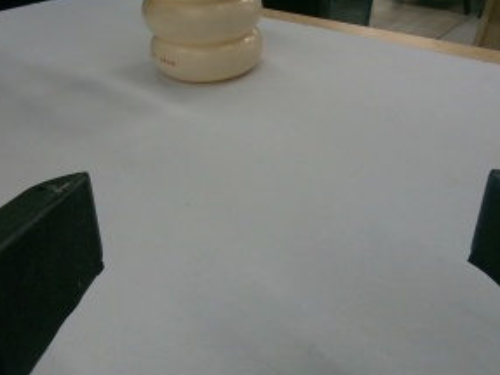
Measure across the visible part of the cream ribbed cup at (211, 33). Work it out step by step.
Physical span ~ 8.9 cm
Opposite edges: (152, 33), (258, 33)
Apparent span = 258 - 152 = 106 px
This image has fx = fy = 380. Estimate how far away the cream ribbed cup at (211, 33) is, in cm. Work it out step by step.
Depth = focal length * physical span / apparent span = 380 * 8.9 / 106 = 31.9 cm
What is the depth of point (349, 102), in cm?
29.7
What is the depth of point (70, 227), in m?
0.078
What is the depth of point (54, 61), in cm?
38.4
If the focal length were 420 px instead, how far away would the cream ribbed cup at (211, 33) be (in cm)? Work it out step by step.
Depth = focal length * physical span / apparent span = 420 * 8.9 / 106 = 35.3 cm
